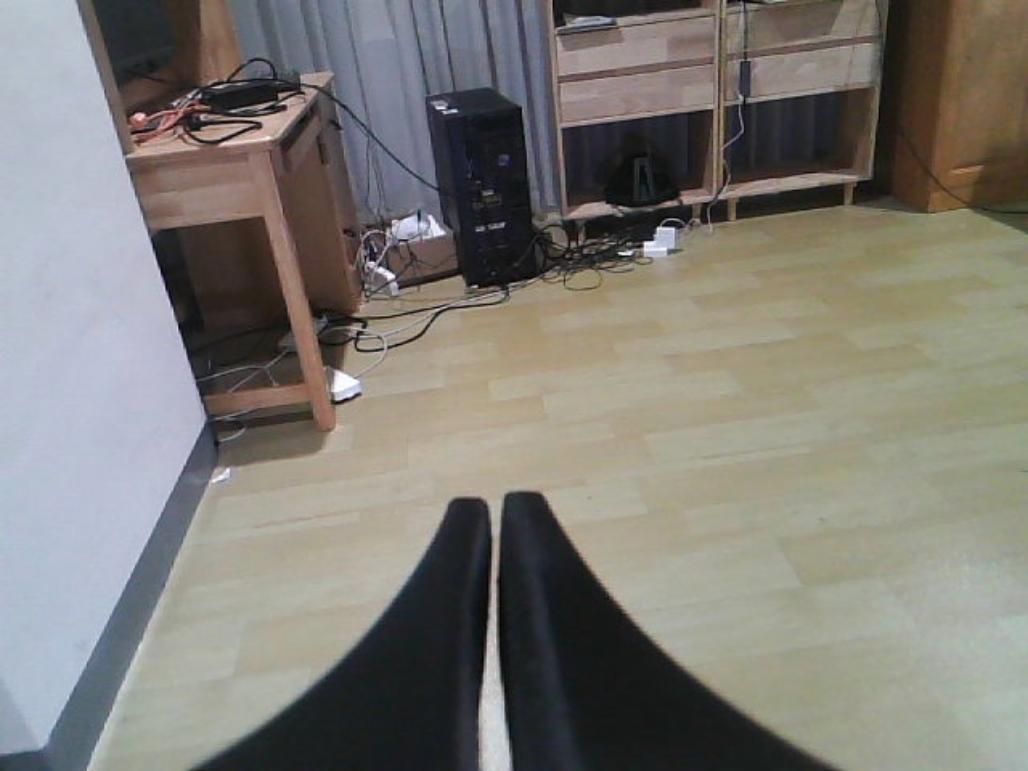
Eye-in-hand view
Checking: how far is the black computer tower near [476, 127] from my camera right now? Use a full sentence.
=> The black computer tower near [476, 127] lies at roughly 254.5 cm from the camera.
